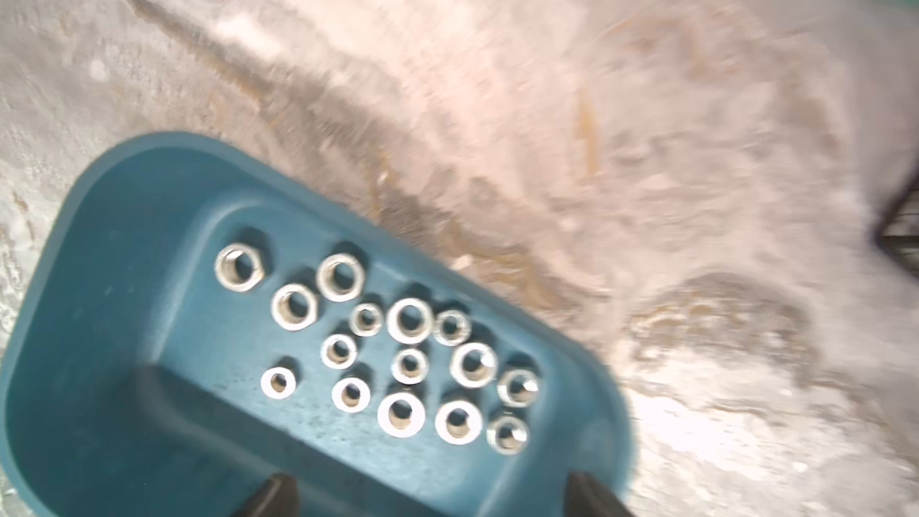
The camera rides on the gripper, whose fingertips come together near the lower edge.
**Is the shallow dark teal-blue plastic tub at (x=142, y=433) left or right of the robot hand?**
left

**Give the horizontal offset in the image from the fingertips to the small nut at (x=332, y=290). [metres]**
left by 0.058 metres

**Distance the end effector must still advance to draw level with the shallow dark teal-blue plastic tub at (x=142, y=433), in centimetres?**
6.7 centimetres

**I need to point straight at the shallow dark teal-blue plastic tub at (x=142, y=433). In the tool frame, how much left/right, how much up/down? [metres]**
left by 0.149 metres, down by 0.054 metres

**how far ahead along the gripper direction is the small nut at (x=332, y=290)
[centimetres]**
11.5 centimetres

